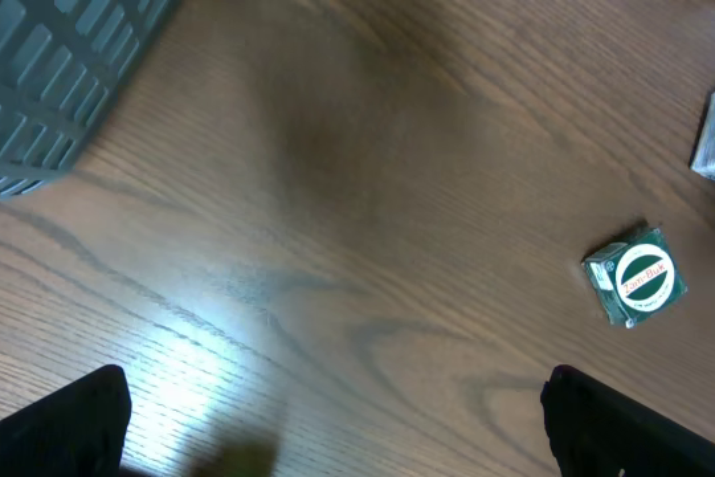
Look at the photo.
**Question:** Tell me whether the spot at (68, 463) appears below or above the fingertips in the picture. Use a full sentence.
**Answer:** In the picture, the spot at (68, 463) is below the fingertips.

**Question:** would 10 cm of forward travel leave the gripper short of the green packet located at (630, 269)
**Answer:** Yes

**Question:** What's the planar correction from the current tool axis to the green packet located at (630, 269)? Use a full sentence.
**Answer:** Move the gripper 24.5 cm to the right and 10.4 cm down.

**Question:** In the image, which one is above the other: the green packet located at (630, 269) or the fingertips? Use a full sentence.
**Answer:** The green packet located at (630, 269) appears above the fingertips in the image.

